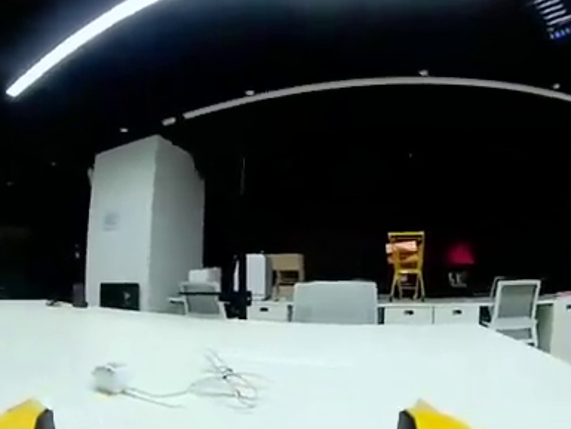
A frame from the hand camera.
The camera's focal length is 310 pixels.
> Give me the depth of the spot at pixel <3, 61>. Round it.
164 cm.
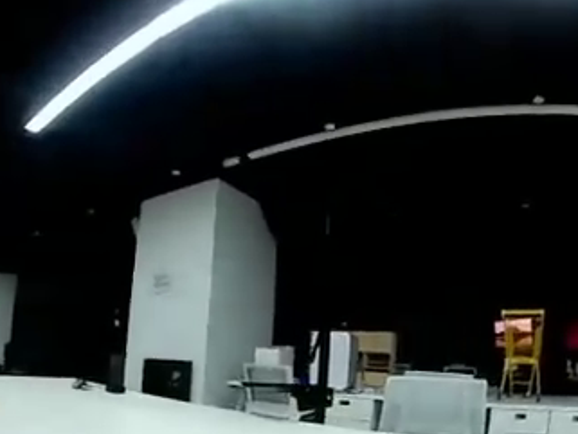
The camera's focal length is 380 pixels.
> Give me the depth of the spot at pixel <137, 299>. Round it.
330 cm.
